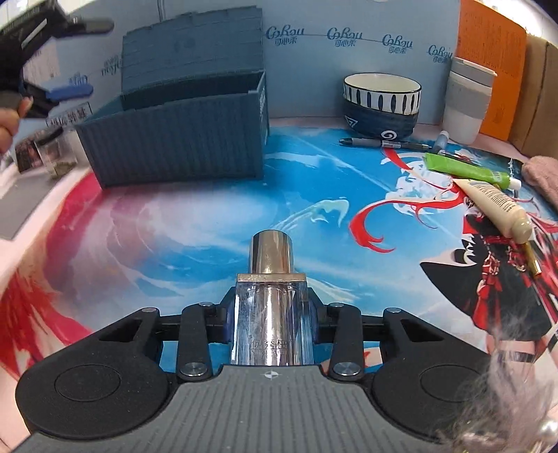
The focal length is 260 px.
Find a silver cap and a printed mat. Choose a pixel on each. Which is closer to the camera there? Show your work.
Silver cap: at (271, 253), depth ≈ 13.0 cm
Printed mat: at (209, 216), depth ≈ 22.6 cm
Depths: 13.0 < 22.6
Answer: silver cap
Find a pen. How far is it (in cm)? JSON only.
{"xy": [380, 143], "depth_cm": 30.0}
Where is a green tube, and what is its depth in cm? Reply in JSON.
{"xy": [467, 171], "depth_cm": 25.2}
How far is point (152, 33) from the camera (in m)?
0.251
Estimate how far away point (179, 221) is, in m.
0.224
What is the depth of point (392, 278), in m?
0.171
